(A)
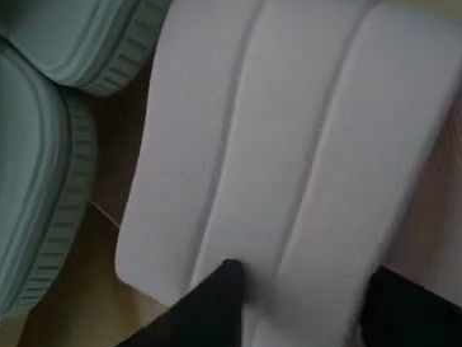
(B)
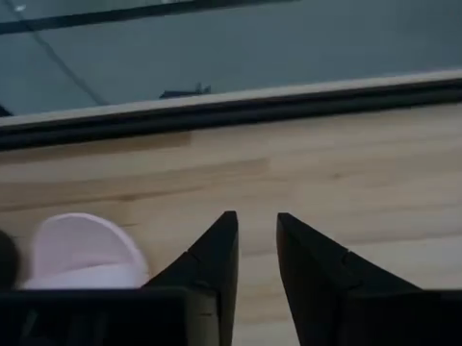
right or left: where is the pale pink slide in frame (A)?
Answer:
right
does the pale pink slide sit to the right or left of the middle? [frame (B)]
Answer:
left
